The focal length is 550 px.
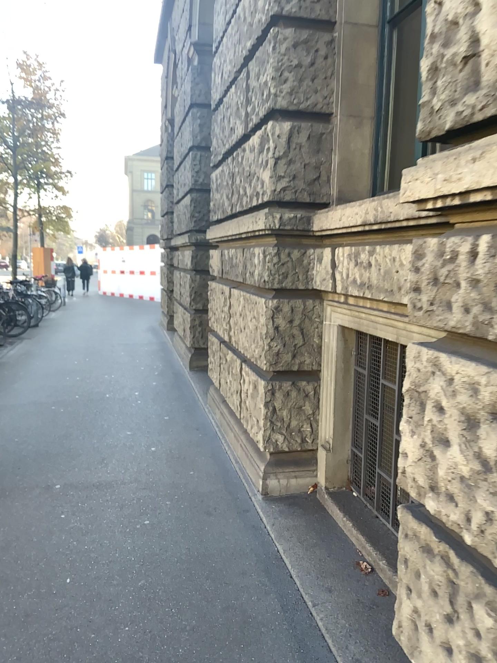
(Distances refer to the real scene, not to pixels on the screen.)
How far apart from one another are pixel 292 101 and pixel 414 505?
2489 mm

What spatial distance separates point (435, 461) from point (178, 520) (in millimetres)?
2062

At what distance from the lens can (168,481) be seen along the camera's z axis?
12.3ft

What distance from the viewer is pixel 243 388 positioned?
3904mm

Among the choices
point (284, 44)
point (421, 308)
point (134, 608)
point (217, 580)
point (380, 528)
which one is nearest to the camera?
point (421, 308)

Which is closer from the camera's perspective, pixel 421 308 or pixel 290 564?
pixel 421 308

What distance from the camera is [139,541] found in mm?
2943

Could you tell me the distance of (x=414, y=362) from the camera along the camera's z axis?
1614 mm

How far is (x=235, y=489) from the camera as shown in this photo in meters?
3.62

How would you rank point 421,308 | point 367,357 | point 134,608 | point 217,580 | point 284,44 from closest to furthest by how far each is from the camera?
point 421,308 → point 134,608 → point 217,580 → point 367,357 → point 284,44

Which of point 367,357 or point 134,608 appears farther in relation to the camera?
point 367,357

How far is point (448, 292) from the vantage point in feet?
4.76

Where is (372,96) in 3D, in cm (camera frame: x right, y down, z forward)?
(73, -132, 320)

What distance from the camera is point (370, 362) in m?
3.06

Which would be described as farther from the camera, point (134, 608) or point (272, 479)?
point (272, 479)

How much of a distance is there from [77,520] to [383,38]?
3.28 m

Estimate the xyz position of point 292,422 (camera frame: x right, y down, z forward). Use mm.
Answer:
(279, 606, 3414)

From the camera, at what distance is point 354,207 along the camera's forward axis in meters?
2.64

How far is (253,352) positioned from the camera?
3713mm

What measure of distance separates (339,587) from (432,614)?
105 cm

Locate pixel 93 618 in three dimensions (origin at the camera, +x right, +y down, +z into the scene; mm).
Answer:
(-650, 1242, 2324)

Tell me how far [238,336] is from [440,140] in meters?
2.70

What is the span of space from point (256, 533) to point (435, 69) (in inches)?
95.4
